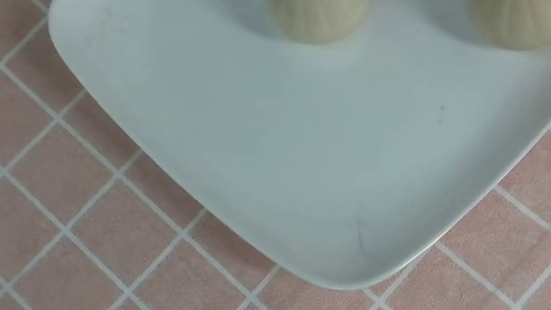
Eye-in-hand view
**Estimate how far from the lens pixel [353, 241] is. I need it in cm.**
Maybe 39.2 centimeters.

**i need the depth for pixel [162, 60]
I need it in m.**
Its depth is about 0.439 meters.

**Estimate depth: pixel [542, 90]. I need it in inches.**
Pixel [542, 90] sits about 15.8 inches away.

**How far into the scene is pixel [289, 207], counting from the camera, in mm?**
Roughly 404 millimeters.

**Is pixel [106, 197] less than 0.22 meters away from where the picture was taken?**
Nope

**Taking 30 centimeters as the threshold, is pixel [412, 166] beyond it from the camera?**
Yep

